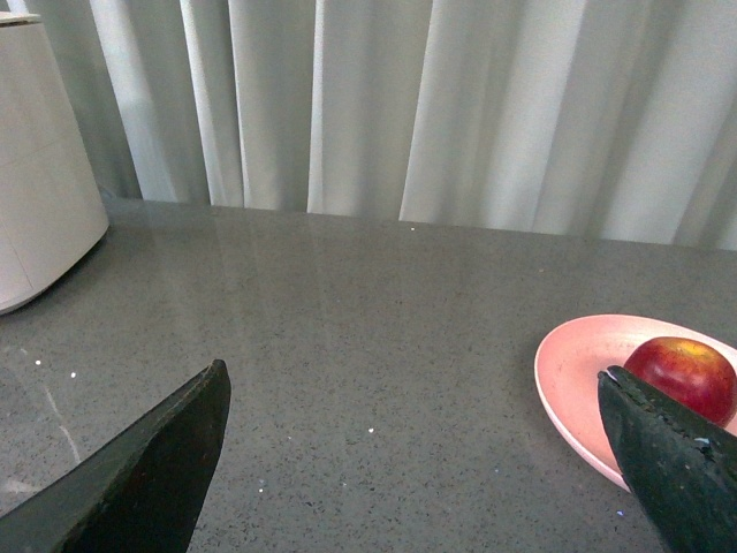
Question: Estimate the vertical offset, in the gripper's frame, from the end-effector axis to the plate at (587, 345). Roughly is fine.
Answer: down: 218 mm

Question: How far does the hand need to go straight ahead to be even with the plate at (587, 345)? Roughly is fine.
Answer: 294 mm

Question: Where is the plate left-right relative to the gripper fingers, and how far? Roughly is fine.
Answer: right: 216 mm

